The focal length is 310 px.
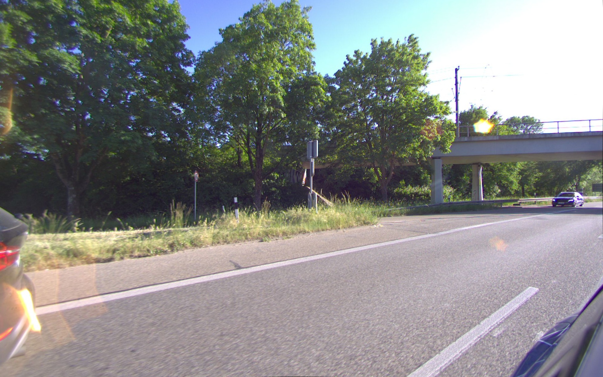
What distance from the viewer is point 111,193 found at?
23.5 m

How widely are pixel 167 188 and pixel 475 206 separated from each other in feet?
82.1

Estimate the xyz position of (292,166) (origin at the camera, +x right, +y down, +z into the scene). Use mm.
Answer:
(-489, -1691, 29138)

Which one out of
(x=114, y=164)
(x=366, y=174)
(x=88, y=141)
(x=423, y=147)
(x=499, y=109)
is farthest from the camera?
(x=499, y=109)

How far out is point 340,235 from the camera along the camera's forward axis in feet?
31.5

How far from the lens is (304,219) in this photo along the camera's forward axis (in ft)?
35.8

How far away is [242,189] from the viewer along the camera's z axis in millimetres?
22906

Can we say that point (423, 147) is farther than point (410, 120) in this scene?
Yes

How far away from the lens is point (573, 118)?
27368mm

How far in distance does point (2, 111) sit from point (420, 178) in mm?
42175

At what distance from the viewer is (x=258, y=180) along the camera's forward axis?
73.6 ft

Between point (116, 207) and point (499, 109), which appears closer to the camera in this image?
point (116, 207)

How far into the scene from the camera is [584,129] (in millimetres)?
27047

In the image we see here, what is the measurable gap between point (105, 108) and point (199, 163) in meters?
12.2

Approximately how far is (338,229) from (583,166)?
229 feet

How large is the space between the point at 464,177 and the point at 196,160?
136 ft

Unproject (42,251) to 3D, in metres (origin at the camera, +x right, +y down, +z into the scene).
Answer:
(-4.83, 1.21, 5.91)

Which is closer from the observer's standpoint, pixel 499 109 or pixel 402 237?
pixel 402 237

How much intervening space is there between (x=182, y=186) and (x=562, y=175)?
228 ft

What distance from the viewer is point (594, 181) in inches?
2743

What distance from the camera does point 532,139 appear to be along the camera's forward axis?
28238 mm

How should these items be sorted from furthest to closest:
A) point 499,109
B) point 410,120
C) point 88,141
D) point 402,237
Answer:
point 499,109 → point 410,120 → point 88,141 → point 402,237

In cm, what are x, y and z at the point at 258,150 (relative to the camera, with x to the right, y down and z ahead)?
(-281, -234, 2239)
